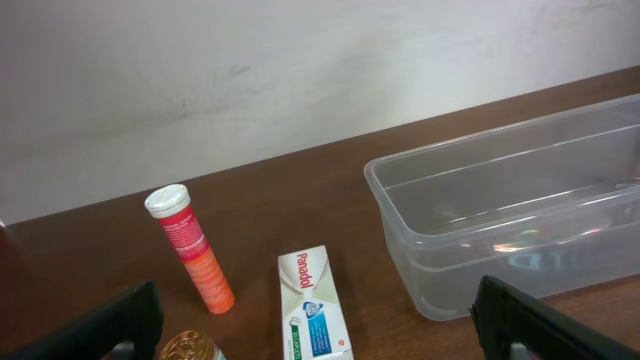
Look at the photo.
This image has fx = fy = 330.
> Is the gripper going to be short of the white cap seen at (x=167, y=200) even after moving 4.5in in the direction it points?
yes
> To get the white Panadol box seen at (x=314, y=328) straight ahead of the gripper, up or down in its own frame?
down
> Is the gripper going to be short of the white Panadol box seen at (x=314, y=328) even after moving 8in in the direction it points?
no
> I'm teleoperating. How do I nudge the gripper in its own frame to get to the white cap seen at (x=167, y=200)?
left: 11.9cm; down: 5.3cm; forward: 15.0cm
